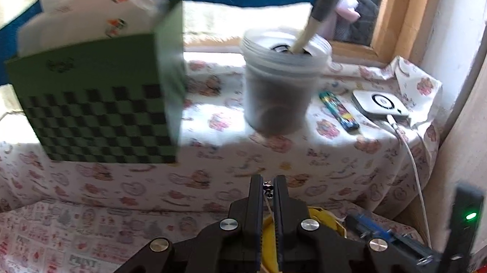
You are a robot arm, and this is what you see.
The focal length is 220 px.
Q1. For a two-finger grasp, how wide is the plastic tub at (281, 83)? Round it.
A1. 8 cm.

Q2. In this picture, how far from the camera is the green checkered box at (107, 99)? Round it.
A2. 14 cm.

Q3. I need the actual distance from the lighter at (329, 99) to the green checkered box at (107, 99), not the on-screen one. Round it.
A3. 28 cm.

Q4. Which one's nearer, the plastic tub at (281, 83) or the lighter at (329, 99)?
A4. The plastic tub.

